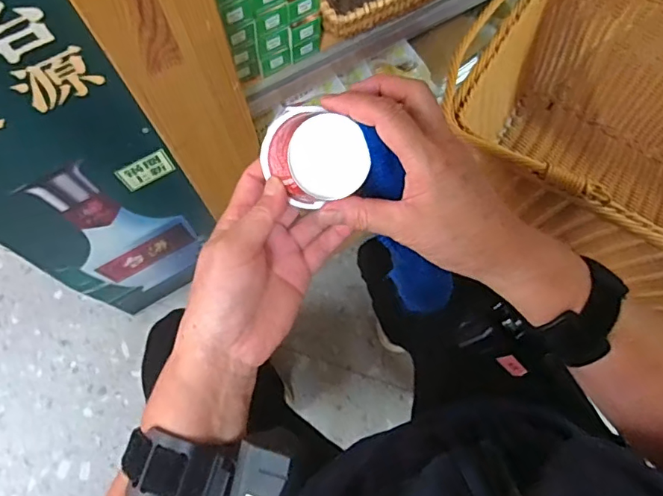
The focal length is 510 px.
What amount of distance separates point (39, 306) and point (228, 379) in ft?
3.37

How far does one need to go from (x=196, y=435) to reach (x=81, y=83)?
1.161 ft

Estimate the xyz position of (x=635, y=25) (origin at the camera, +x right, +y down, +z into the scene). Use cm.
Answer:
(40.9, -30.2, 65.1)

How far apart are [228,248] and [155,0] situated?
0.23m

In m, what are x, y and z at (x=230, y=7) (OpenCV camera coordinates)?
(-0.102, -0.243, 0.488)

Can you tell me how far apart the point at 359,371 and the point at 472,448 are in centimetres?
78.8

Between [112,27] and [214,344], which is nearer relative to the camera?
[214,344]

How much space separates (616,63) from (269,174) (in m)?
0.63

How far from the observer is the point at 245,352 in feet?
1.03

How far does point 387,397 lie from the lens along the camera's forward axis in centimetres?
109.7

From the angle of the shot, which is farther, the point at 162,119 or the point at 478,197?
the point at 162,119

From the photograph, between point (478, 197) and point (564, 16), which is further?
point (564, 16)

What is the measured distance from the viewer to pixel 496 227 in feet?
0.97

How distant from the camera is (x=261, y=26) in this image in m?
0.55

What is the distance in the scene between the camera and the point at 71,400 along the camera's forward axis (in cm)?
111.5

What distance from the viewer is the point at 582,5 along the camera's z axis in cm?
66.2

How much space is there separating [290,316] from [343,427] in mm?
814

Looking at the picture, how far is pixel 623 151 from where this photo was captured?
0.77m

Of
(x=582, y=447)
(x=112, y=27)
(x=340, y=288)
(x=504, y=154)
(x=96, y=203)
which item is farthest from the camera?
(x=340, y=288)

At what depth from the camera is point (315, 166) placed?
1.011 feet

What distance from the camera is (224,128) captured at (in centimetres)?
60.5

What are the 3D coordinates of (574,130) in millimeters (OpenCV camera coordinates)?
(385, -191, 792)

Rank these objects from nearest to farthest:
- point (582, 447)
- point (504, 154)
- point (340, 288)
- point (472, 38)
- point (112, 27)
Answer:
point (582, 447), point (112, 27), point (504, 154), point (472, 38), point (340, 288)
